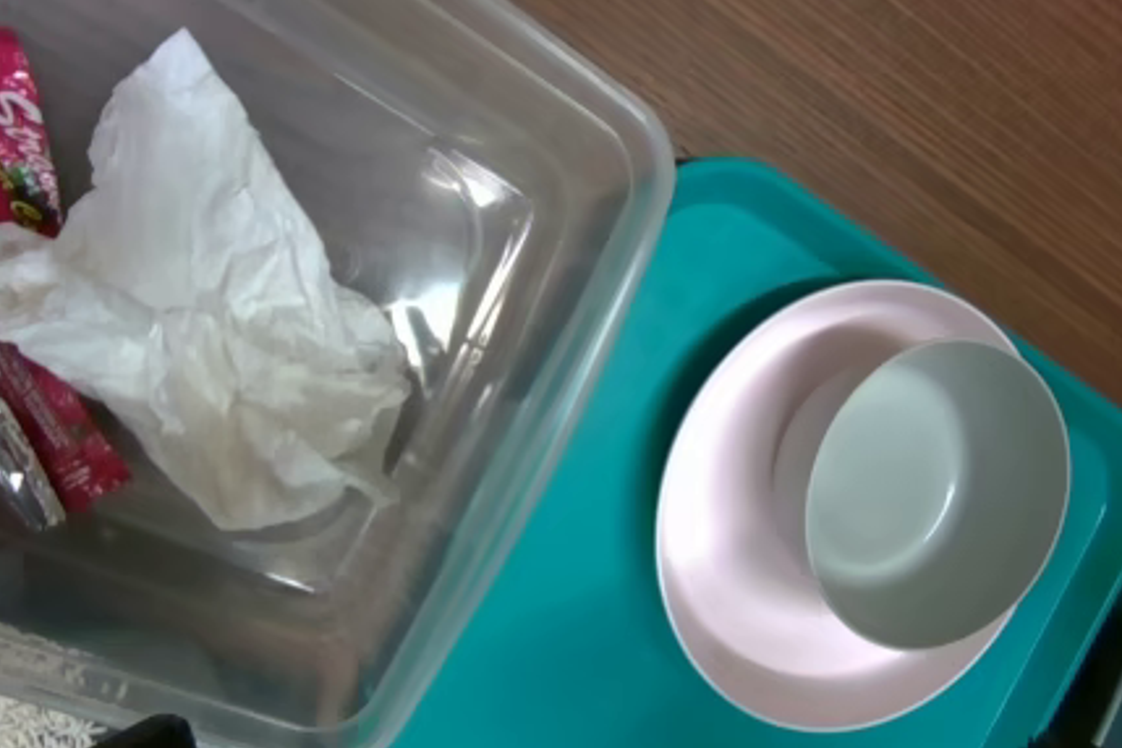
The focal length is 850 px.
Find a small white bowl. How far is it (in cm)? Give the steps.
Pixel: (937, 490)
Edge pixels: (937, 341), (937, 647)
Span in pixels = 647 − 341 = 306 px
True span ≈ 12.1 cm
Depth = focal length × true span / span in pixels = 850 × 12.1 / 306 = 33.6 cm
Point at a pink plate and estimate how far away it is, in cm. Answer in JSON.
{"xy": [793, 668], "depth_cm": 36.2}
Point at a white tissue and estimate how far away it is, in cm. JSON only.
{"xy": [181, 307], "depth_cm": 24.1}
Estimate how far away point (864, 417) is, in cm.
35.1
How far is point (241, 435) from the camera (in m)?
0.250
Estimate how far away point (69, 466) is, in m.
0.233
